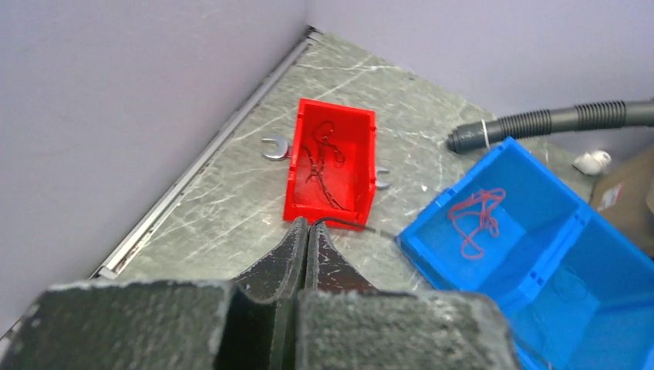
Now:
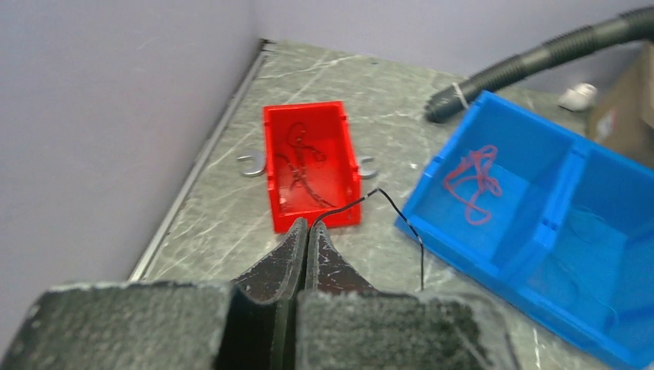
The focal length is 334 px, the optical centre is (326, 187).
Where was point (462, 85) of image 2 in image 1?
[489, 124]
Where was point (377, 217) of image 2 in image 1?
[379, 228]
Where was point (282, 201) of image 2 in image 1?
[296, 191]
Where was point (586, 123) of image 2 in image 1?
[593, 188]
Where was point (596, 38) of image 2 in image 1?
[625, 116]
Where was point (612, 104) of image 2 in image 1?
[622, 179]
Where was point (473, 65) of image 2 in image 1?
[503, 105]
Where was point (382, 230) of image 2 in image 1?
[381, 241]
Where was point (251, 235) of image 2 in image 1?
[259, 215]
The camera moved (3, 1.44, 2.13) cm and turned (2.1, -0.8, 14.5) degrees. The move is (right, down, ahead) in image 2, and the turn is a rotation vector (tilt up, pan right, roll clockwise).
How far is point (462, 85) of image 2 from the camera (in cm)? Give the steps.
Match in image 1: (489, 124)
Lens distortion: small
Without the rotation = (489, 124) rotated by (-2.1, 0.8, -14.5) degrees = (474, 97)
Parallax in x = 474 - 462 = 12 px
Pixels from centre = 474 - 326 = 148 px
Depth = (focal length * move right - pixels from centre * move ahead) / parallax = (334 * 3 - 148 * 2.13) / 12 = (1002 - 315.24) / 12 = 686.76 / 12 = 57.2 cm
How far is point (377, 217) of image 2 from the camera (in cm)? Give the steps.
Match in image 1: (379, 228)
Lens distortion: small
Without the rotation = (379, 228) rotated by (-2.1, 0.8, -14.5) degrees = (394, 225)
Parallax in x = 394 - 377 = 17 px
Pixels from centre = 394 - 326 = 68 px
Depth = (focal length * move right - pixels from centre * move ahead) / parallax = (334 * 3 - 68 * 2.13) / 17 = (1002 - 144.84) / 17 = 857.16 / 17 = 50.4 cm
